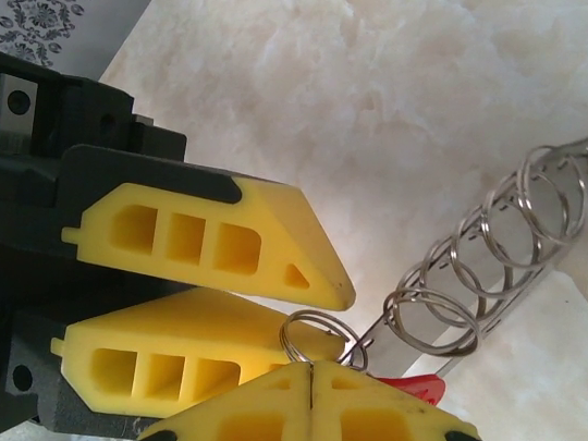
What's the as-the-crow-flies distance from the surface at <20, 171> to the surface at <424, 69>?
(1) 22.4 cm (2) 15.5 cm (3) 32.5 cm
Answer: (1)
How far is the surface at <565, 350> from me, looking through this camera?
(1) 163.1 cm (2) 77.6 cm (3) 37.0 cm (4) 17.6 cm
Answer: (4)
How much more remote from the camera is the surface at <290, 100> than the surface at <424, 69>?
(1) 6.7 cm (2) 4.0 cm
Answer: (1)
